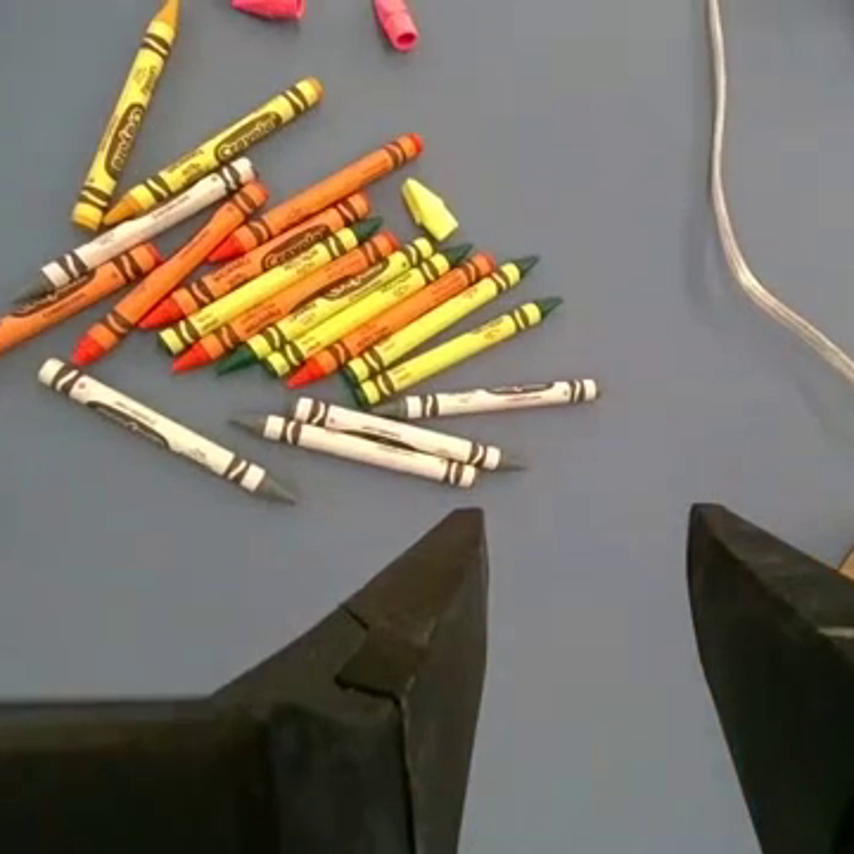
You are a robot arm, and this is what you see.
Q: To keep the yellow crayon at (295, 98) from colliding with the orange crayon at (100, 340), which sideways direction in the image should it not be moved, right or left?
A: left
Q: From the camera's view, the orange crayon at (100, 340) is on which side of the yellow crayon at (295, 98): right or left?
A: left
